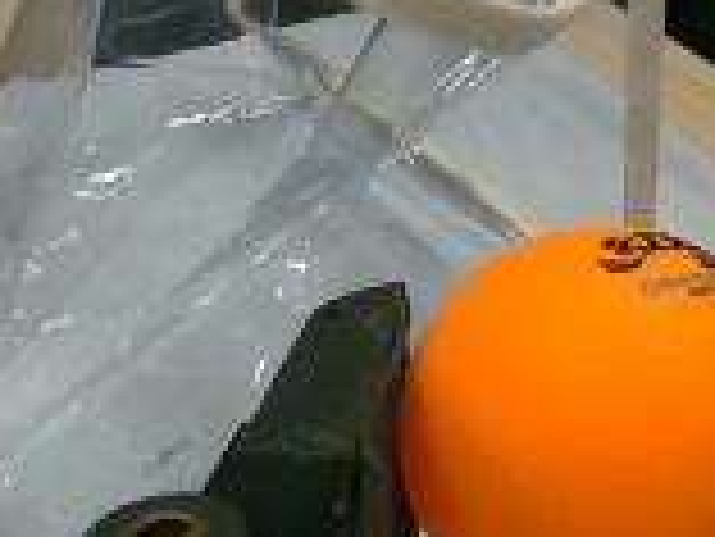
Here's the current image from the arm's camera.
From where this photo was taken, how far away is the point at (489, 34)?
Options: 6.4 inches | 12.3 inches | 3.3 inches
6.4 inches
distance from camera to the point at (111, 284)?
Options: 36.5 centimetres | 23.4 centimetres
36.5 centimetres
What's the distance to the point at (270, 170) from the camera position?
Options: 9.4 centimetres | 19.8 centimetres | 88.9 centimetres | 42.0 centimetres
42.0 centimetres
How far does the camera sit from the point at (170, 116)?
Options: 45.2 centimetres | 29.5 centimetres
45.2 centimetres
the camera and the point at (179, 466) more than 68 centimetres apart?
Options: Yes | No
No
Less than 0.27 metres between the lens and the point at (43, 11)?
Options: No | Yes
Yes
